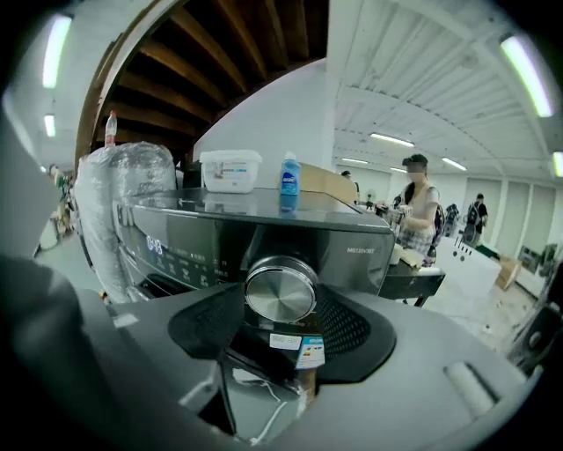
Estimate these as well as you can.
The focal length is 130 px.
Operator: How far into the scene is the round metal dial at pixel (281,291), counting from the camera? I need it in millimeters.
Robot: 100 mm
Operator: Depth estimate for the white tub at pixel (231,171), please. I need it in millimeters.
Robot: 313 mm
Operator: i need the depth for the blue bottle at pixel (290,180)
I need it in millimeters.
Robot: 342 mm
